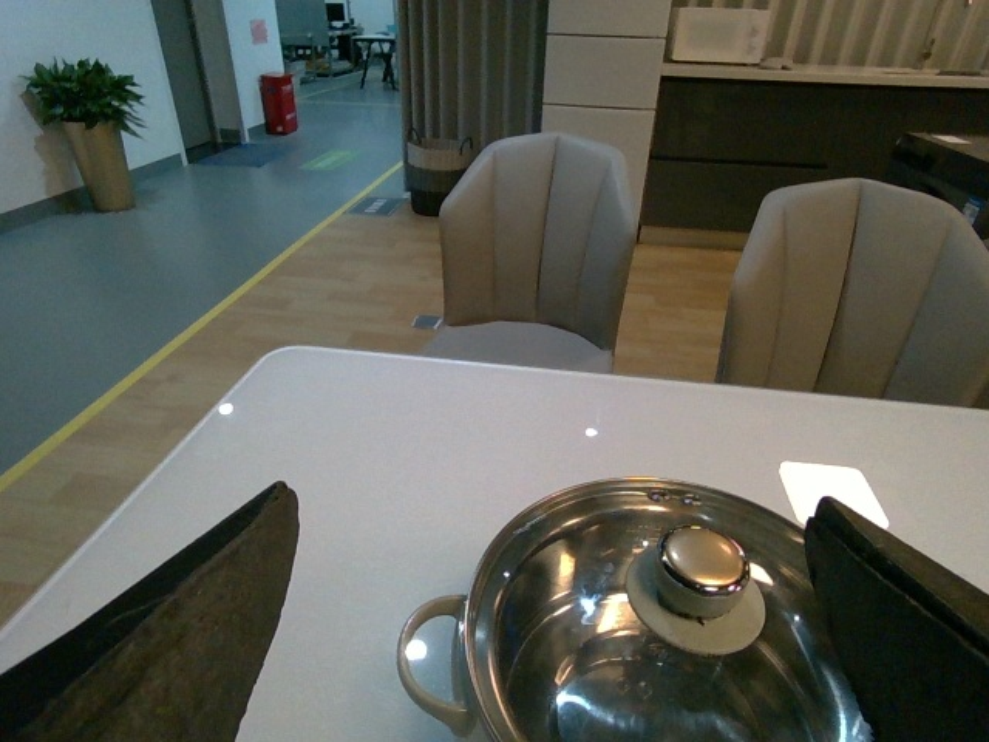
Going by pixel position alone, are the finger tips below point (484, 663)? no
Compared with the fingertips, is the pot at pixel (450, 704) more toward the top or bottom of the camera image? bottom
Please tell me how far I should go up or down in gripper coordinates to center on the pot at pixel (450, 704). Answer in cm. down by 24.1 cm
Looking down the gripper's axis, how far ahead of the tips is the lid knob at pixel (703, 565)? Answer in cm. around 13.9 cm
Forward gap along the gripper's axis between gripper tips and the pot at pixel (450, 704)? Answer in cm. around 11.8 cm
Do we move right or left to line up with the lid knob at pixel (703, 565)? right
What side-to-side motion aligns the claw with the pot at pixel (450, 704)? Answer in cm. left by 3.1 cm
